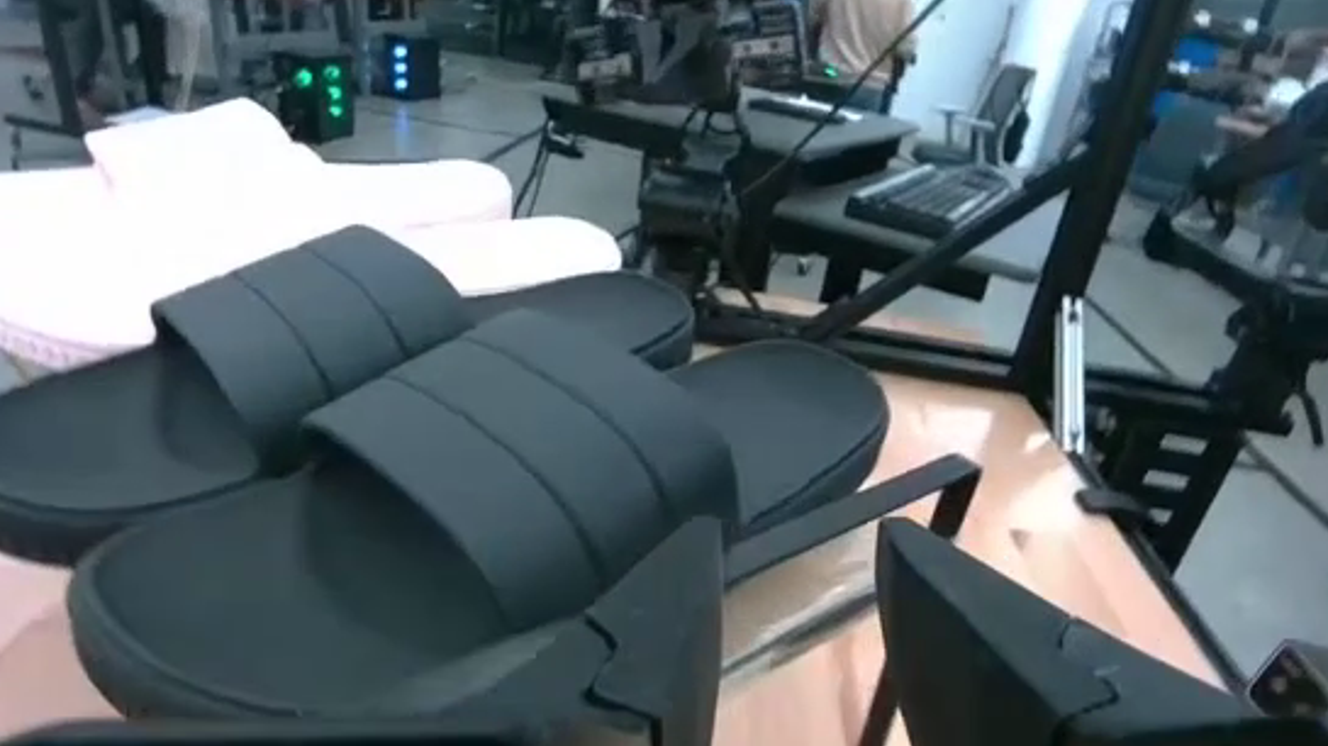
Tell me how long the black slide @ (337, 583) is, end to end. Measure in inches.
=> around 9.8 inches
